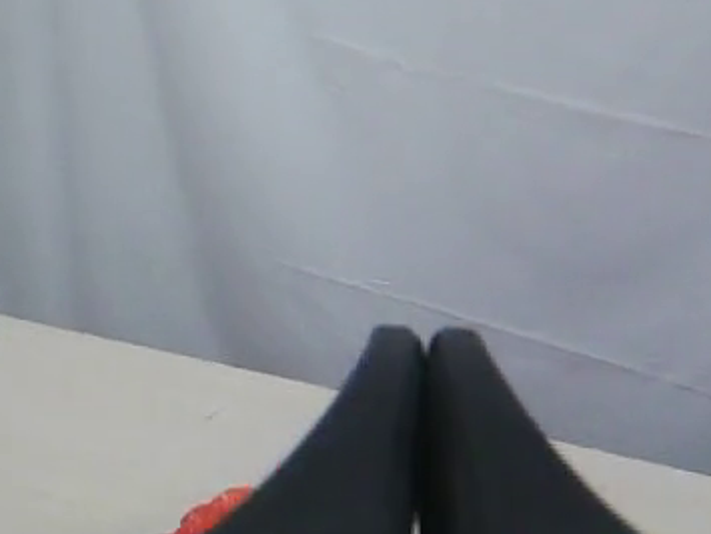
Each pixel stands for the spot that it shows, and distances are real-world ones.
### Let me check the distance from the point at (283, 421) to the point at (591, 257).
approx. 466 mm

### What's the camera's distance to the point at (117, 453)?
approx. 728 mm

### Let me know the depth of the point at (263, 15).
approx. 1120 mm

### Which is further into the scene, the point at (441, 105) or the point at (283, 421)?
the point at (441, 105)

